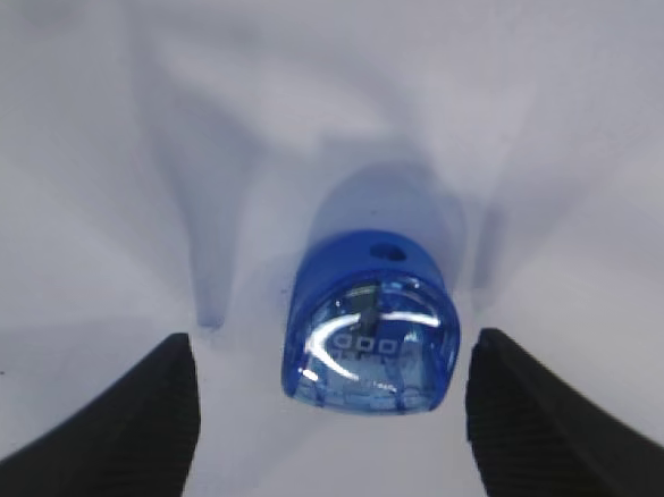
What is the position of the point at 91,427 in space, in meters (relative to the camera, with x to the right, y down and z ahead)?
(-0.035, 0.026, 0.082)

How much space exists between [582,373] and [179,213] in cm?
10.8

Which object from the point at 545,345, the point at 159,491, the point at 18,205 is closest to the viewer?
the point at 159,491

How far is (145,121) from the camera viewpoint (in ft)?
0.364

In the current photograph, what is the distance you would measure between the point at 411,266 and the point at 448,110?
0.107ft

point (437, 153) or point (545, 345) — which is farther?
point (545, 345)

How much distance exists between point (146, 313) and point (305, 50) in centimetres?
7.0

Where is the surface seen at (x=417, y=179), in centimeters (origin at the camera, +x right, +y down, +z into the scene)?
(1.8, -1.5, 11.9)

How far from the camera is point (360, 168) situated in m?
0.117

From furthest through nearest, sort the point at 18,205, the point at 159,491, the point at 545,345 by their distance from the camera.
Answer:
the point at 545,345 → the point at 18,205 → the point at 159,491

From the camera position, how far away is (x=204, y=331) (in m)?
0.134

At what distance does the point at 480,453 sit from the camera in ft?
0.373

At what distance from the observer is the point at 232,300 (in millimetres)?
131

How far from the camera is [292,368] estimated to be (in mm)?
121

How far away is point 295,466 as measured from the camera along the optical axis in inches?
6.15

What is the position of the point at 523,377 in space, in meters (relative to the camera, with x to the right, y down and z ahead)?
(0.033, 0.022, 0.095)

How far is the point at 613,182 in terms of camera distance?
0.121 meters

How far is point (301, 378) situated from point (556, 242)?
0.065 metres

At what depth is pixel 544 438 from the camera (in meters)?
0.084

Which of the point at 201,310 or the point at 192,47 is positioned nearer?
the point at 192,47

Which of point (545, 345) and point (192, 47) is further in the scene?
point (545, 345)

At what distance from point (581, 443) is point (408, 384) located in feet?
0.159

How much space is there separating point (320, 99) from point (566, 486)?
3.07 inches
